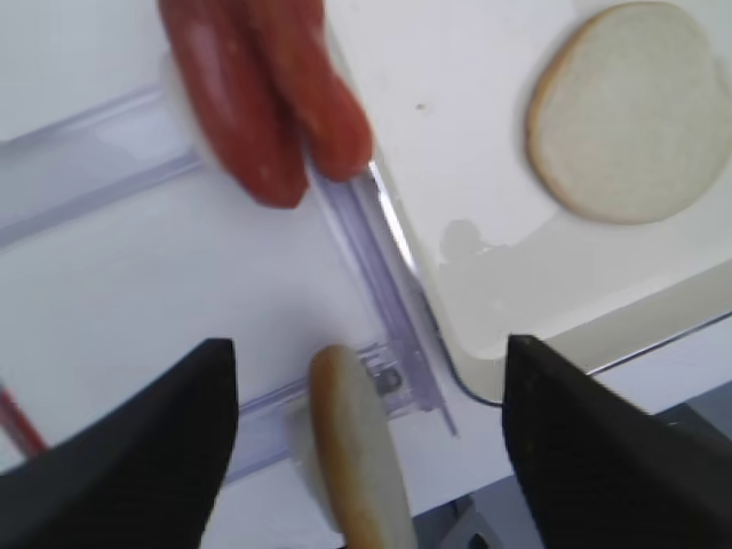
How far into the scene is the spot at <669, 300>, counting from the camera? In centimeters, please. Round it. Answer in JSON.
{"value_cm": 27}
How far into the scene is the spot at <279, 127>, counting from the camera? In centimeters, please. Round it. Answer in JSON.
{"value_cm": 18}
How far into the scene is the spot at <159, 146>, counting from the camera? In centimeters, please. Round it. Answer in JSON.
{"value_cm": 22}
How far into the scene is the spot at <141, 237>, counting from the camera? In centimeters, please. Round it. Answer in JSON.
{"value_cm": 23}
How far into the scene is the spot at <462, 287>, counting from the camera? In centimeters, please. Round it. Answer in JSON.
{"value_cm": 26}
How far into the scene is the spot at <69, 358>, counting from the camera? In centimeters, please. Round it. Answer in JSON.
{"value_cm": 24}
How far away does the spot at <455, 304> sit from the point where this was shot? In centimeters, please. Round it. Answer in JSON.
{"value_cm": 26}
